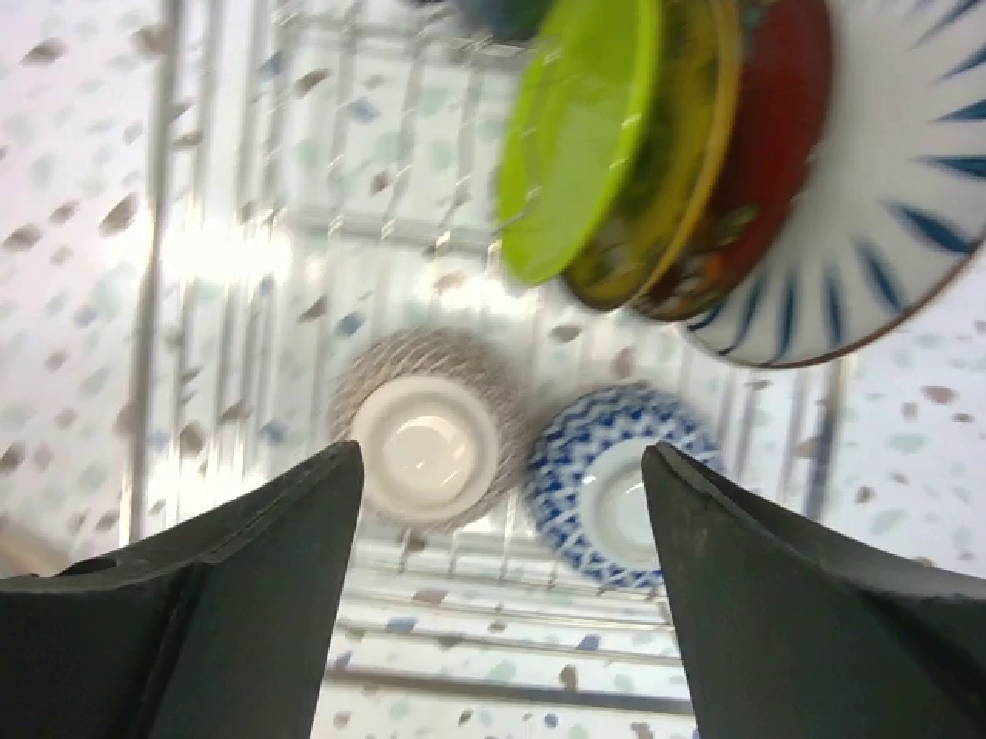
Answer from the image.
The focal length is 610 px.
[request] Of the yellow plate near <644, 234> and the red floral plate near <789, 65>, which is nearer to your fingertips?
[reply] The yellow plate is the nearer one.
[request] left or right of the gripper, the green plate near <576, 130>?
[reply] Right, that's it.
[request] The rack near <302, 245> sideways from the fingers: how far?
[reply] Best guess: 120 mm left.
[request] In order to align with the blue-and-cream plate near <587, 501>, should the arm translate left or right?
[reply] Right, that's it.
